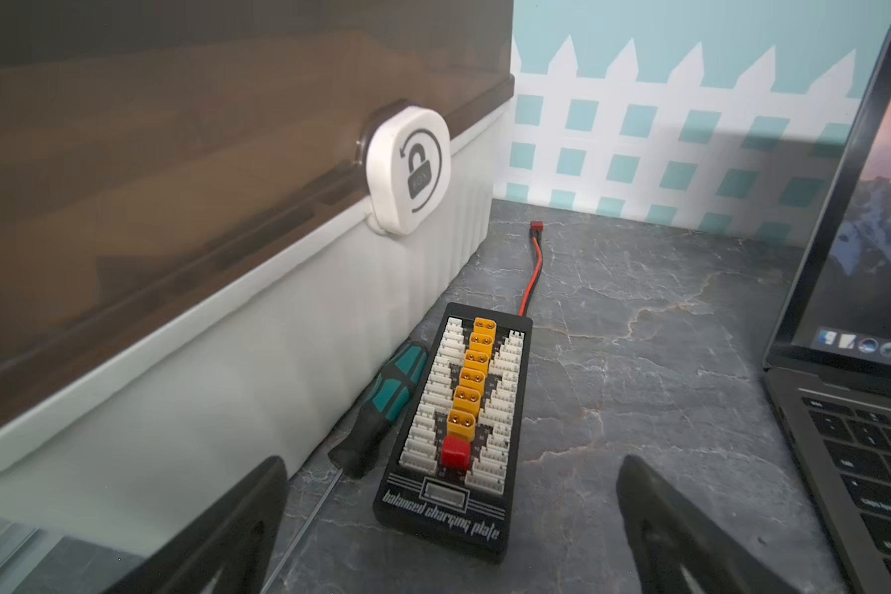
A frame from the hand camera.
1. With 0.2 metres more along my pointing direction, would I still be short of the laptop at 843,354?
Nope
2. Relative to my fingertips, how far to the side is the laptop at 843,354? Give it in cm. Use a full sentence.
The lateral move that lines the hand up with the laptop at 843,354 is 26.1 centimetres to the right.
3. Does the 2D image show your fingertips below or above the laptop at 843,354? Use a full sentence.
In the 2D image, the fingertips are below the laptop at 843,354.
